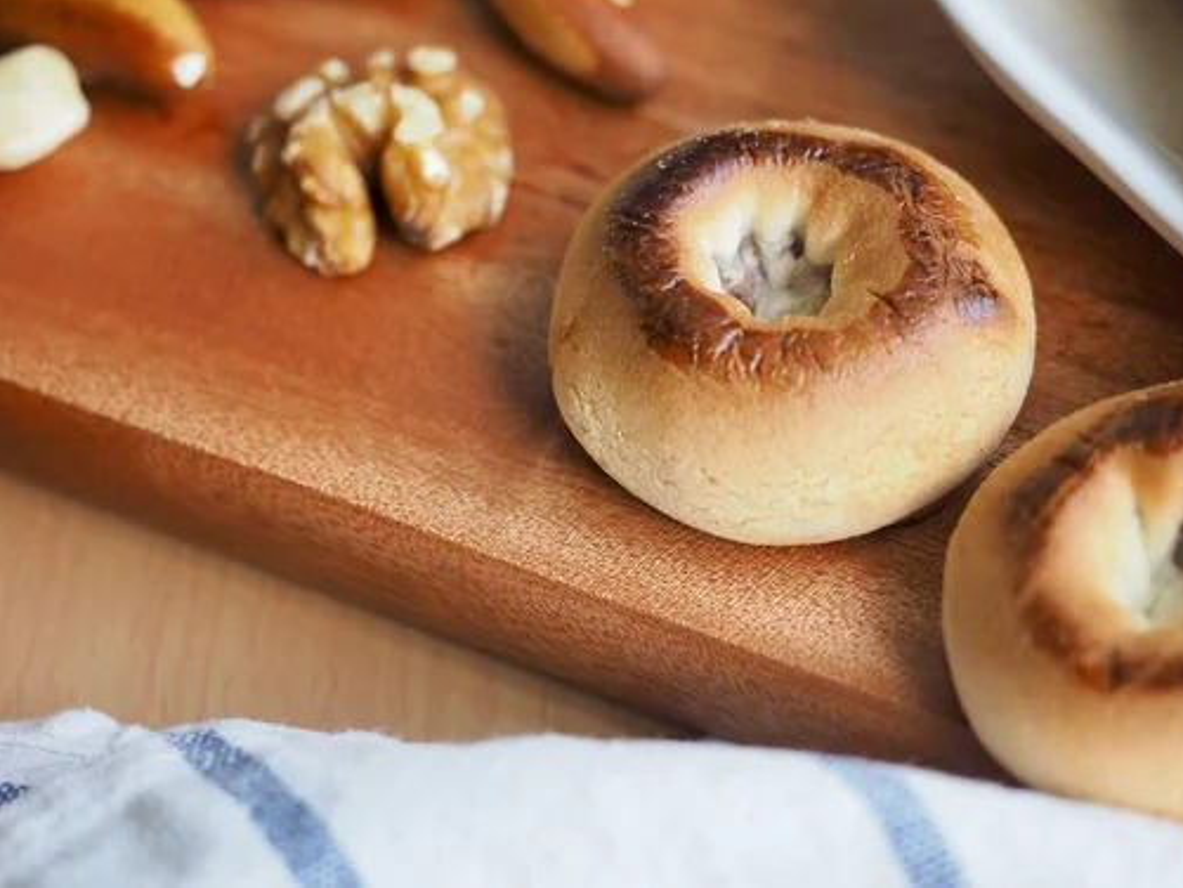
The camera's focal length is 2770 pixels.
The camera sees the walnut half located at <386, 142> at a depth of 30 cm.
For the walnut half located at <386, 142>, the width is 3 cm.
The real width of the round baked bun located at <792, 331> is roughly 5 cm.
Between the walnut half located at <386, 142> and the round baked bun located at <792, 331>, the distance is 6 cm.
